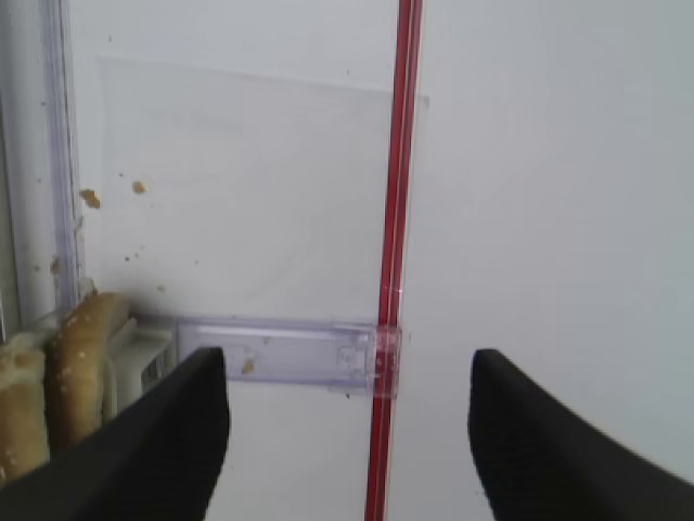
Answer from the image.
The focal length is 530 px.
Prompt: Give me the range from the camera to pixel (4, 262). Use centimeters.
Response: 26.7 centimeters

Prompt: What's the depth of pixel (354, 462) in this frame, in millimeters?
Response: 294 millimeters

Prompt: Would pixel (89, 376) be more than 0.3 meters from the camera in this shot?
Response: no

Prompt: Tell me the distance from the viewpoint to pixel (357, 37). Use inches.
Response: 9.6 inches

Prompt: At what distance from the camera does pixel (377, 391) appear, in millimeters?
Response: 283 millimeters

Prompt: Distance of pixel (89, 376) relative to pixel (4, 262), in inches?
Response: 4.2 inches

